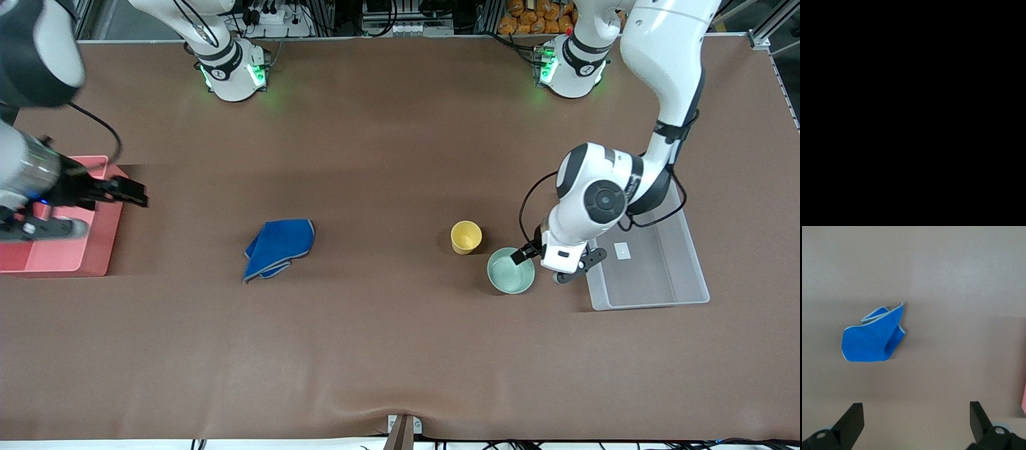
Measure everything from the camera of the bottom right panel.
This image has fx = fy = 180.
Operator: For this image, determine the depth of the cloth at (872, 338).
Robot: roughly 509 mm
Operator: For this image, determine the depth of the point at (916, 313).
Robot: roughly 513 mm
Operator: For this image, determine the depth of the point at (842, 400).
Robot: roughly 612 mm
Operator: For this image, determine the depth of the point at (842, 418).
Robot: roughly 127 mm
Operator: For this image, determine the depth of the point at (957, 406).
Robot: roughly 578 mm
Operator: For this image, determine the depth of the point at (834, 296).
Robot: roughly 525 mm
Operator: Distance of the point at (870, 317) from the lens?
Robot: roughly 528 mm
